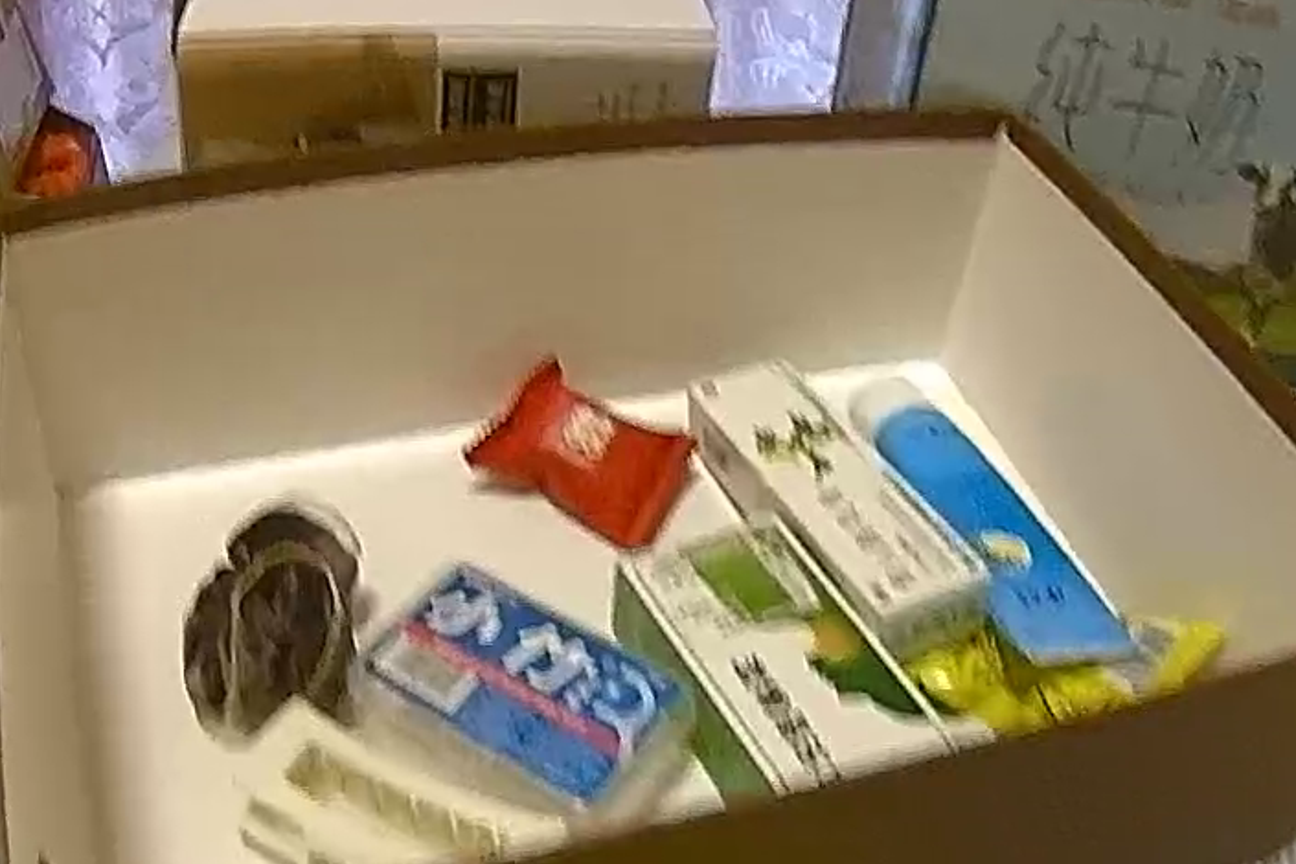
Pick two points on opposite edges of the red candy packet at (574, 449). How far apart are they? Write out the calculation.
Physical span ≈ 6.4 cm
Opposite edges: (507, 410), (672, 506)
Apparent span = √((672 − 507)² + (506 − 410)²) = 191 px
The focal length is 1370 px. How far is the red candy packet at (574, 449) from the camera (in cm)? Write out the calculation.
Distance = focal length × physical span / apparent span = 1370 × 6.4 / 191 = 45.9 cm
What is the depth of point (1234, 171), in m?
0.478
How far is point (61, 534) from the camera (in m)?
0.423
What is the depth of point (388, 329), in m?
0.436
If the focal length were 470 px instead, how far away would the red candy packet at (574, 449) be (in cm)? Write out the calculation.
Distance = focal length × physical span / apparent span = 470 × 6.4 / 191 = 15.7 cm
